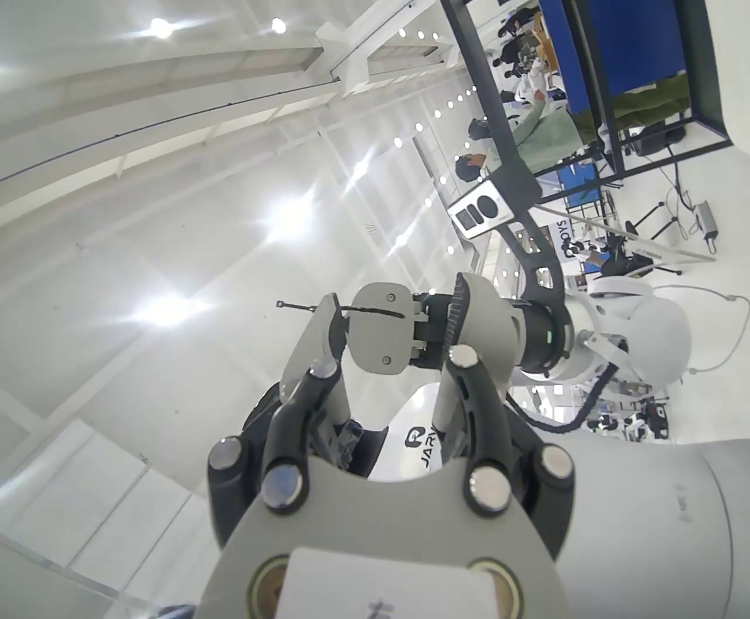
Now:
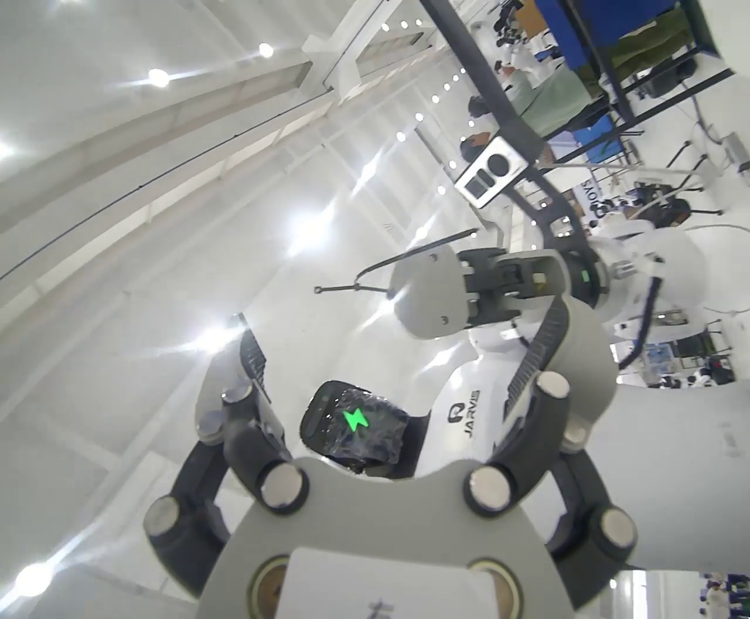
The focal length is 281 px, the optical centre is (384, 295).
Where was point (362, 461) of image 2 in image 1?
hidden
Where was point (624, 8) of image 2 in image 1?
[633, 65]
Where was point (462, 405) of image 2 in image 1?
[422, 430]
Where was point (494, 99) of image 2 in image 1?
[496, 125]
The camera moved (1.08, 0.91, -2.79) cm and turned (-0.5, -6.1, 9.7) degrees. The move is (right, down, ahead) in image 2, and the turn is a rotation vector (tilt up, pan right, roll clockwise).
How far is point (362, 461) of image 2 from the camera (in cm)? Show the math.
Same point in image 1: hidden, so can't triangulate
Depth by eye ≈ 51.3 cm
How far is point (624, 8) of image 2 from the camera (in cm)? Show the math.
Same point in image 1: (633, 65)
Lens distortion: too large to triangulate
Depth by eye ≈ 104.8 cm
